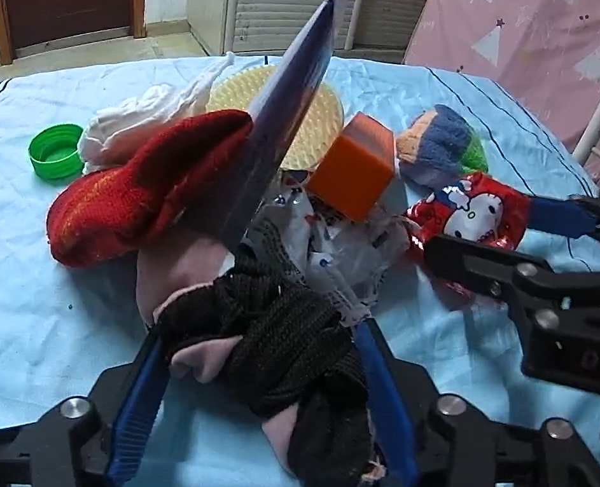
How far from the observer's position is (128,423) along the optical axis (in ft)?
0.236

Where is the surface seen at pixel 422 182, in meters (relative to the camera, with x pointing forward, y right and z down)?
(0.205, 0.067, -0.033)

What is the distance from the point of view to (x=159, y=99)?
0.405 ft

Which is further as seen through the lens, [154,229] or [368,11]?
[368,11]

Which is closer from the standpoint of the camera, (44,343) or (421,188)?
(44,343)

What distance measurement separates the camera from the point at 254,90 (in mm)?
182

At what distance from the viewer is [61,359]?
0.113m

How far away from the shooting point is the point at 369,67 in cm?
29.9

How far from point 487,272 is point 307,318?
0.067 meters

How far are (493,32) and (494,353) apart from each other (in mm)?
1484

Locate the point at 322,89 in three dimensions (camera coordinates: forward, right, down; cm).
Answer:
(17.4, 1.2, -7.2)

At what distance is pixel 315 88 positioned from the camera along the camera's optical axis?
138 mm

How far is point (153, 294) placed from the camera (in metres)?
0.110

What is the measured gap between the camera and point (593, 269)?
201mm

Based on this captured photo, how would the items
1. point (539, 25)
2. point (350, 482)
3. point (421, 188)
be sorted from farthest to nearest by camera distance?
point (539, 25) → point (421, 188) → point (350, 482)

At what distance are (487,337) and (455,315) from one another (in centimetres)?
1.9

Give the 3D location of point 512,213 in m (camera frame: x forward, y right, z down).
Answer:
(0.161, 0.098, -0.013)

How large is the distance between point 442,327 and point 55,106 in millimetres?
252

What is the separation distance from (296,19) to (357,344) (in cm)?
202.2

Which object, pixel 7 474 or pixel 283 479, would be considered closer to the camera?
pixel 7 474

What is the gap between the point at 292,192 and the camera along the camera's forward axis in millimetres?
137

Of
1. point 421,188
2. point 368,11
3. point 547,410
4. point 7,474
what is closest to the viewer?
point 7,474

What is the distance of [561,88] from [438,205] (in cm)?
134.4
